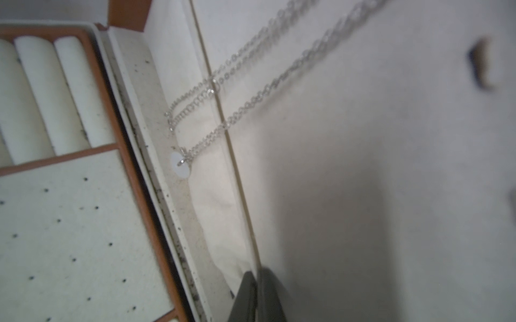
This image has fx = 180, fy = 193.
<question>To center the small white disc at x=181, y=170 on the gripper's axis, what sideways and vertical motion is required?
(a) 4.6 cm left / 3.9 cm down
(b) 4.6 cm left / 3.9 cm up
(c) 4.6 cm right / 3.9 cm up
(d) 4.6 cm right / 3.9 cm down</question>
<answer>(b) 4.6 cm left / 3.9 cm up</answer>
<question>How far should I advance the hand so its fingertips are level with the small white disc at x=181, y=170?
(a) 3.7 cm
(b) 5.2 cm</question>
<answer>(a) 3.7 cm</answer>
